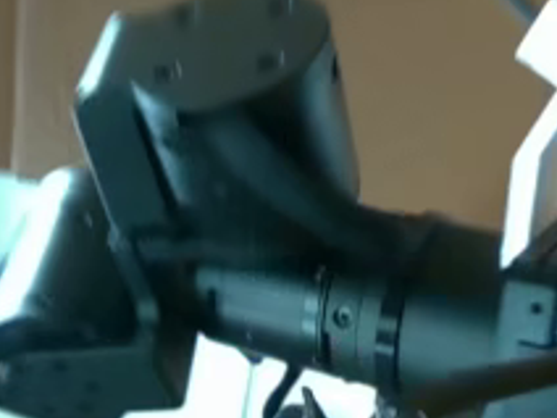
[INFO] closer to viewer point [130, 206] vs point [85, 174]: point [130, 206]
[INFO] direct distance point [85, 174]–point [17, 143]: 700 mm
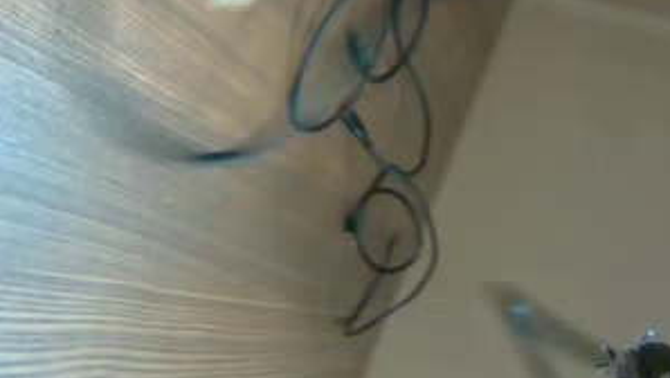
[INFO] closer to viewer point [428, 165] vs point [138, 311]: point [138, 311]
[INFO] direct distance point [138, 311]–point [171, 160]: 111 mm
